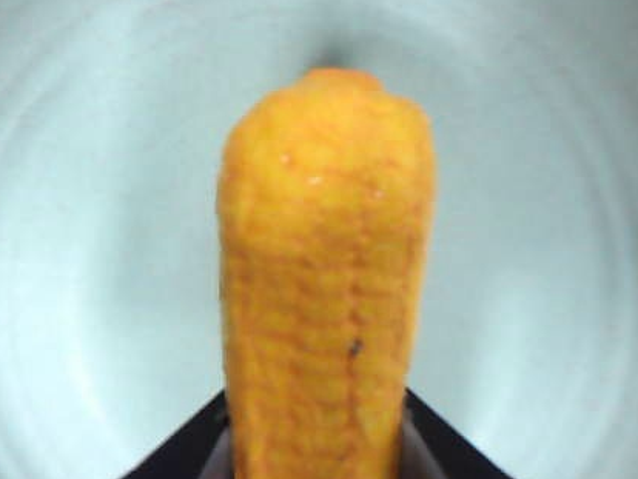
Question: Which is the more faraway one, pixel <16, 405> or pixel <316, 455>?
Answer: pixel <16, 405>

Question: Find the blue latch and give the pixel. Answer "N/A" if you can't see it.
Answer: N/A

